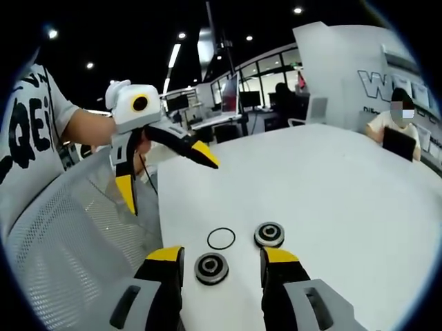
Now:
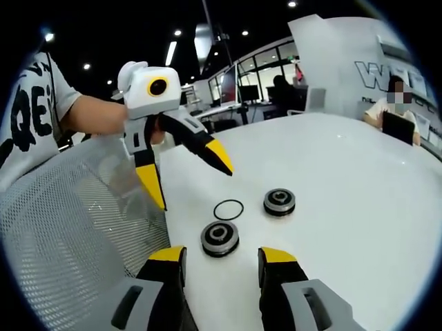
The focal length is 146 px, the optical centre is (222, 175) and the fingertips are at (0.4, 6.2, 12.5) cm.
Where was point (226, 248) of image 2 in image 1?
[216, 278]
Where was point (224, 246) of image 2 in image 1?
[215, 277]
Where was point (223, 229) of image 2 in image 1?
[214, 262]
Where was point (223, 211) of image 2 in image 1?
[216, 239]
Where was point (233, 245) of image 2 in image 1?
[223, 276]
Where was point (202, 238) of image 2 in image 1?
[195, 268]
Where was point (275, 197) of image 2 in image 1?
[265, 232]
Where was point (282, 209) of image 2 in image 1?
[271, 244]
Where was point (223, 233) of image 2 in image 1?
[214, 266]
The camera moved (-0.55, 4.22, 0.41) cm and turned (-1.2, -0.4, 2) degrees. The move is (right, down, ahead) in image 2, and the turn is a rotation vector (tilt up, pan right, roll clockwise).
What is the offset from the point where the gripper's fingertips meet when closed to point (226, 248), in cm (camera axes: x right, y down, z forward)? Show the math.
In image 1: (216, 278)
Lens distortion: too large to triangulate
Depth ≈ 13.3 cm
Right of the camera ≈ 0.4 cm
Down from the camera ≈ 7.3 cm
Offset = (right, down, depth) − fingertips = (0.4, 7.3, 13.3) − (0.4, 6.2, 12.5) = (0.0, 1.1, 0.8) cm
Is that point where the fingertips would close? maybe
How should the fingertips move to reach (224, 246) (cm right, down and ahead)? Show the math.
In image 1: (215, 277)
Lens distortion: too large to triangulate
Depth ≈ 13.4 cm
Right of the camera ≈ 0.2 cm
Down from the camera ≈ 7.1 cm
Offset = (right, down, depth) − fingertips = (0.2, 7.1, 13.4) − (0.4, 6.2, 12.5) = (-0.2, 0.9, 0.9) cm
Is that point where the fingertips would close? maybe
